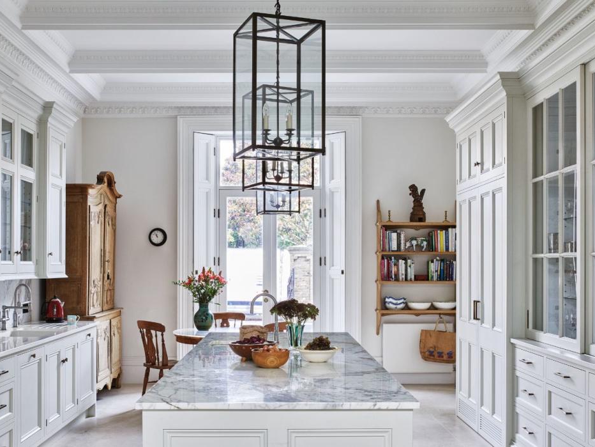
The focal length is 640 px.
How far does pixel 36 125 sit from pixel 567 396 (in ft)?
14.3

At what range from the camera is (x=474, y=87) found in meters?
6.77

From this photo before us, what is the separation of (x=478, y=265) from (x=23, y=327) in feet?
12.4

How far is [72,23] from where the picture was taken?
4779 millimetres

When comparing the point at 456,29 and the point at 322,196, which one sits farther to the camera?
the point at 322,196

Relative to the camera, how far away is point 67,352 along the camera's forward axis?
502 centimetres

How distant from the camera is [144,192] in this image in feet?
23.9

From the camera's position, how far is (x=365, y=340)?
7249 mm

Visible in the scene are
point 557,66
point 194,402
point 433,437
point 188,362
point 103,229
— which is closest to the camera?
point 194,402

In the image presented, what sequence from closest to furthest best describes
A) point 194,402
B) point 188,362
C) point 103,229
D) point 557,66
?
point 194,402 → point 188,362 → point 557,66 → point 103,229

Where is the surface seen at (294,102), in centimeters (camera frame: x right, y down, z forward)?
(-1, -50, 266)

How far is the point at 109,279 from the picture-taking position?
6825 millimetres

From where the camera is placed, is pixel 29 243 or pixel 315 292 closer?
pixel 29 243

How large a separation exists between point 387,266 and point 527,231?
2624 millimetres

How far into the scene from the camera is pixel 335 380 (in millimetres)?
3040

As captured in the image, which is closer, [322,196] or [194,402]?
[194,402]

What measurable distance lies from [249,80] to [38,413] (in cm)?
314

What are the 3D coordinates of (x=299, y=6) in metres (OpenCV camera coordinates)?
(0.01, -1.62, 4.80)

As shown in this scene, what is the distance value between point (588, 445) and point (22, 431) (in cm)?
350

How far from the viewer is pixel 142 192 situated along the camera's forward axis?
287 inches

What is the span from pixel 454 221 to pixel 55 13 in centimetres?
463

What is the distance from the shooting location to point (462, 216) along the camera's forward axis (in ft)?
18.9

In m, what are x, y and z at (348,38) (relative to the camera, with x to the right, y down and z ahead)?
(0.44, -1.60, 5.54)
